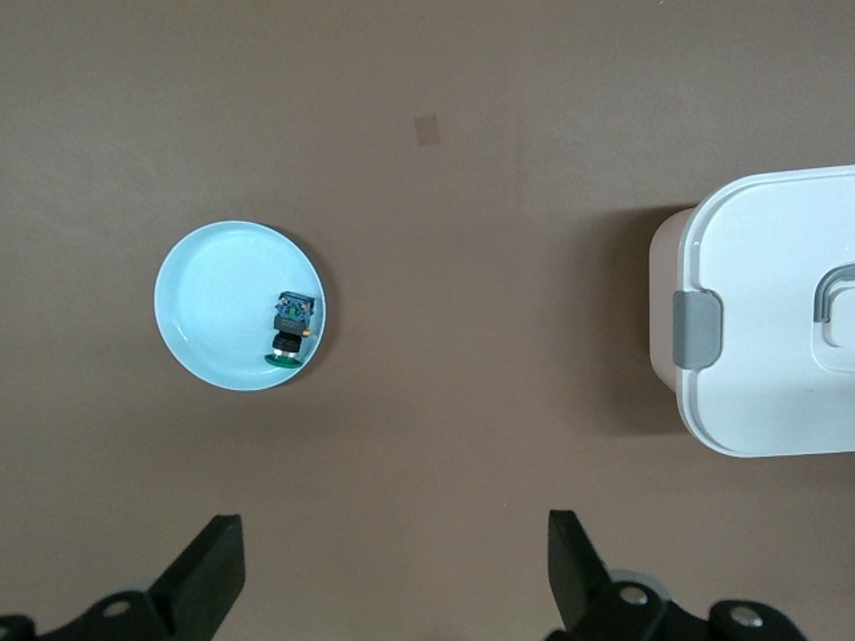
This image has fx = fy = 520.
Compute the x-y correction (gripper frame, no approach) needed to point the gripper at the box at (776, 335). right 29.1 centimetres, up 3.2 centimetres
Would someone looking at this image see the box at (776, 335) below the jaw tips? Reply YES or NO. NO
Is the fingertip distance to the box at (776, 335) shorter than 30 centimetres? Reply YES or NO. NO
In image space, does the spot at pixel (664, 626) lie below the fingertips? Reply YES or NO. YES
